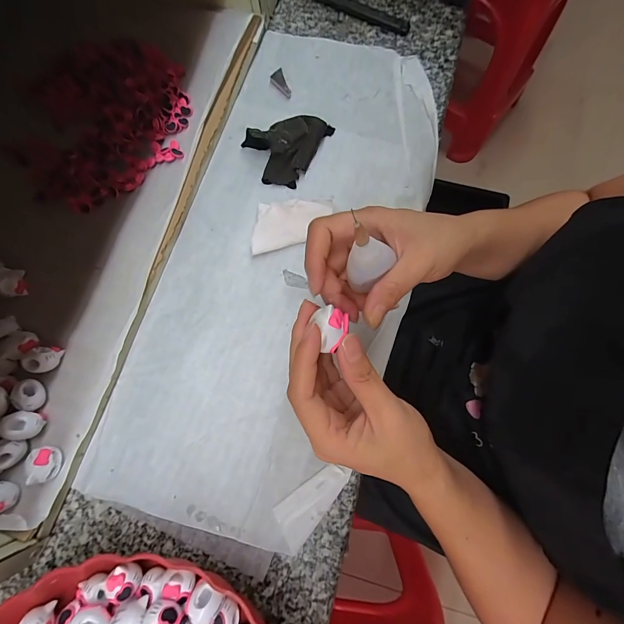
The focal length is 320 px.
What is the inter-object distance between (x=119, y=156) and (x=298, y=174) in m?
0.18

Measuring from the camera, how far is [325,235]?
187mm

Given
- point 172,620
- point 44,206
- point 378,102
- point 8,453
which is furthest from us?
point 378,102

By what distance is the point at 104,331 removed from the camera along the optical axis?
11.02 inches

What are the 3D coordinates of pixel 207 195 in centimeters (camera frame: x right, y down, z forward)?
(-10.7, -11.8, 33.0)

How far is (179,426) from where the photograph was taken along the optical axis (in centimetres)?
27.5

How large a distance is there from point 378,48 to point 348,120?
110 mm

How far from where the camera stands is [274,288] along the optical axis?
0.991 ft

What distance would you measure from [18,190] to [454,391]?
473 mm

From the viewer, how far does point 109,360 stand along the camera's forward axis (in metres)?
0.28

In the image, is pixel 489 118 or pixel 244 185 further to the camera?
pixel 489 118

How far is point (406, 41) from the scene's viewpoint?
0.38 metres

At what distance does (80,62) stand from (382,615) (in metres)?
0.84

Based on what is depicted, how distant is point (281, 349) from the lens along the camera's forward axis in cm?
28.8

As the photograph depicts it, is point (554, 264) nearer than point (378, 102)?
Yes

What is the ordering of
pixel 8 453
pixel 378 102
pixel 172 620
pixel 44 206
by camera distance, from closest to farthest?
pixel 172 620 → pixel 8 453 → pixel 44 206 → pixel 378 102

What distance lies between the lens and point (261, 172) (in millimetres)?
332

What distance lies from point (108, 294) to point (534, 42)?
4.733 feet

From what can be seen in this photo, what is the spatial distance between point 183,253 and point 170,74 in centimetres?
19.8

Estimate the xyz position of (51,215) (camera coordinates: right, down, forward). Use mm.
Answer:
(-248, -92, 307)

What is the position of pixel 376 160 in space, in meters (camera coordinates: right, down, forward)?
(0.066, -0.156, 0.334)

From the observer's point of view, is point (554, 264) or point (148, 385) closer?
point (554, 264)

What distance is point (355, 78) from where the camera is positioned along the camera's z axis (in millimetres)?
364
